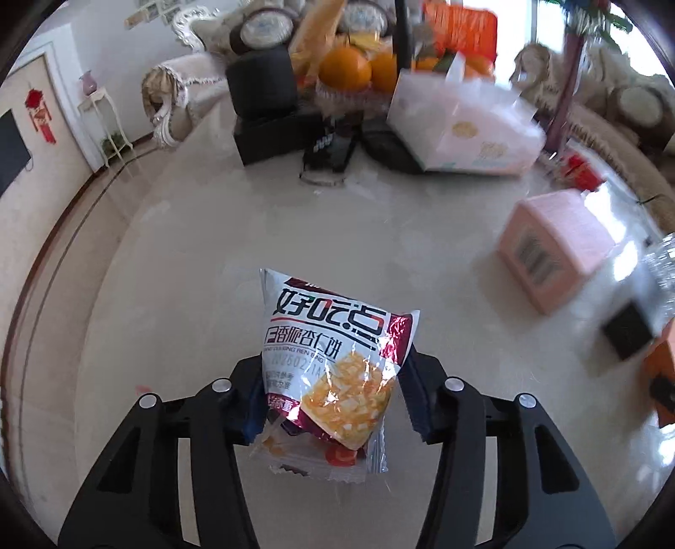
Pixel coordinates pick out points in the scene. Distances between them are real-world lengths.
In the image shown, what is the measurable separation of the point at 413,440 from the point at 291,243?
0.152 m

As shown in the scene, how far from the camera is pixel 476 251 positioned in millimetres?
168

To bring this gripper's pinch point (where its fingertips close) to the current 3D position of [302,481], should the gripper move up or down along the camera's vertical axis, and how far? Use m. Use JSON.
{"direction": "down", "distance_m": 0.068}

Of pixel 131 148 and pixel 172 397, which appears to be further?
pixel 131 148

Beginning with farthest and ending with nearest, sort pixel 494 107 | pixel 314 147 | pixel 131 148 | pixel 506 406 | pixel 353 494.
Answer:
pixel 131 148
pixel 314 147
pixel 494 107
pixel 353 494
pixel 506 406

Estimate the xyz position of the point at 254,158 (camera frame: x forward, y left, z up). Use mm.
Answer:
(257, 91, 129)

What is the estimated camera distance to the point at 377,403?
0.077 metres

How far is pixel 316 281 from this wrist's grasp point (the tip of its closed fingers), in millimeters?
49

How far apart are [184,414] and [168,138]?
1.338m

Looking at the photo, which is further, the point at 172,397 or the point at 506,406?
the point at 172,397

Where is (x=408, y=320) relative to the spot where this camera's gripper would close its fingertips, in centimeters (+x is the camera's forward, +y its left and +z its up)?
(-4.0, -2.6, 1.8)

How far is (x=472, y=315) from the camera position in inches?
5.55

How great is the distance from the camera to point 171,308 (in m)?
0.164

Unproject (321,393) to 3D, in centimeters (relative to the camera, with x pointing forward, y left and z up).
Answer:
(7.5, 0.5, -3.7)

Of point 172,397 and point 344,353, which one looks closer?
point 344,353

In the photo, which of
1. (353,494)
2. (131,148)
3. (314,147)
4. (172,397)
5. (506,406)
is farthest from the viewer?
(131,148)

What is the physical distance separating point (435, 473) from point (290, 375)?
3.70 inches

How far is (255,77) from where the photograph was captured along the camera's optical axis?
0.201 m

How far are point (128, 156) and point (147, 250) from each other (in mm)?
3203

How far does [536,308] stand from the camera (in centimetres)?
13.5

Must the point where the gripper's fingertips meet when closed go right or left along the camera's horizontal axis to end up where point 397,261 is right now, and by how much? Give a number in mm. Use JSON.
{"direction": "right", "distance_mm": 41}

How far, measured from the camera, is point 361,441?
0.234 feet

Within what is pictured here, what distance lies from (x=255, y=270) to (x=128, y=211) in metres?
1.974

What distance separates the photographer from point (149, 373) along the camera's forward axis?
135 mm

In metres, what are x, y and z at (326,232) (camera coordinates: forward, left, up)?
(0.191, 0.007, 0.032)

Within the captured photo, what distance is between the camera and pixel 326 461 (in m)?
0.073

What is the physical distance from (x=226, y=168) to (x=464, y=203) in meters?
0.259
